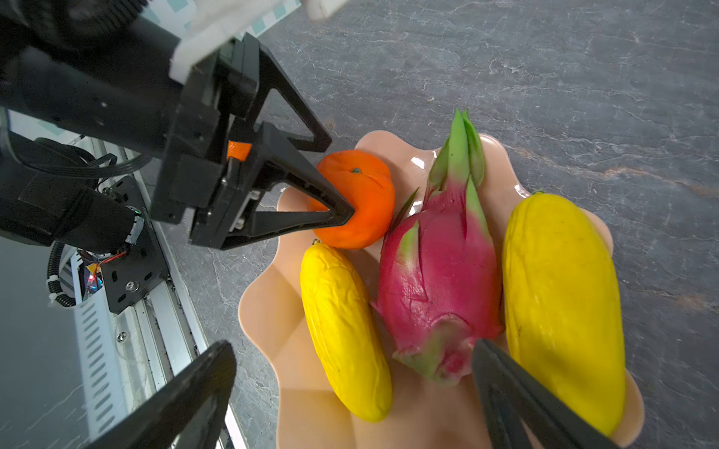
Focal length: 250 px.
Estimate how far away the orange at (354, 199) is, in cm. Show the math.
True size ≈ 7.2 cm
Opposite edges: (352, 249), (357, 150)
Size in the image = √((357 − 352)² + (249 − 150)²) = 99 px
Distance = focal length × true size ÷ size in the image = 250 × 7.2 ÷ 99 = 18.2 cm
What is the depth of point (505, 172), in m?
0.205
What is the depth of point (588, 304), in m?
0.122
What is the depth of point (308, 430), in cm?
16.0
